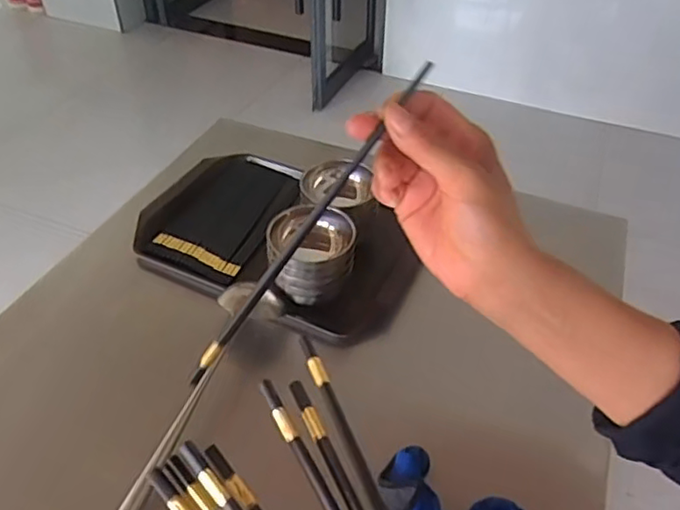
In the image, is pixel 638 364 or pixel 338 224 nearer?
pixel 638 364

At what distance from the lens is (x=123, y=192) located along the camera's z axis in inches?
91.09

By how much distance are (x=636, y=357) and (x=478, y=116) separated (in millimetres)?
2527

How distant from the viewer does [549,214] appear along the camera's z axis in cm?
101.4

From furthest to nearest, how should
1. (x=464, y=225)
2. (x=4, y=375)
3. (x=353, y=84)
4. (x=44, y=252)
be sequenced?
1. (x=353, y=84)
2. (x=44, y=252)
3. (x=4, y=375)
4. (x=464, y=225)

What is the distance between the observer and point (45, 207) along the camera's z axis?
2.273 meters

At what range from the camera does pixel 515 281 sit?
0.347 meters

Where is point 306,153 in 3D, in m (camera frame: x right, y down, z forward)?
(-0.064, -0.194, 1.148)

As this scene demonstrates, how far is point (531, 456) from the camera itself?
97.1cm

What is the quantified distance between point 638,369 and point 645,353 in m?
0.011

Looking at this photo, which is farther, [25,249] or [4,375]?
[25,249]

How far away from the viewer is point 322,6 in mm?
2420

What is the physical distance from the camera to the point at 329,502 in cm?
35.9

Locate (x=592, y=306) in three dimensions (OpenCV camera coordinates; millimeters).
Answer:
(154, 31, 365)

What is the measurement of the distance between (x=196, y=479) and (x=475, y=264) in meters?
0.194

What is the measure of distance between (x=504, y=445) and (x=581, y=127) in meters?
2.105

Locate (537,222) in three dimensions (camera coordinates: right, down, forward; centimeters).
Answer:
(33.9, -5.7, 102.0)

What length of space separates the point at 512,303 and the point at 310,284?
0.456 metres

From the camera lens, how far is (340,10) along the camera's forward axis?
96.60 inches

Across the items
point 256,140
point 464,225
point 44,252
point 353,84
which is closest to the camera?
point 464,225

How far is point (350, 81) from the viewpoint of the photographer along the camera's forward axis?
2757 mm

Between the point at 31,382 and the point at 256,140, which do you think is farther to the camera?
the point at 256,140

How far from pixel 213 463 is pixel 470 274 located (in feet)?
0.585
